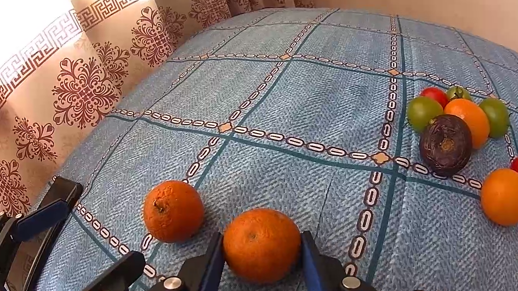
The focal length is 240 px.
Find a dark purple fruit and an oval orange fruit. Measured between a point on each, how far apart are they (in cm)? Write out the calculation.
Dark purple fruit: pixel (446, 136), depth ~ 11.7 cm
Oval orange fruit: pixel (260, 239), depth ~ 10.4 cm
Gap across the image ~ 13.2 cm
Depth gap = 11.7 - 10.4 = 1.3 cm
Straight-line distance = sqrt(gap across the image**2 + depth gap**2) = sqrt(13.2**2 + 1.3**2) = 13.3 cm
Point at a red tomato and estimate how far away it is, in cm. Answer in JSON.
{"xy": [433, 93], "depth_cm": 14.6}
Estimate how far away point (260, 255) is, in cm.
10.2
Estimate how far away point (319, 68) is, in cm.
22.7
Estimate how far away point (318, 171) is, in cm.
15.5
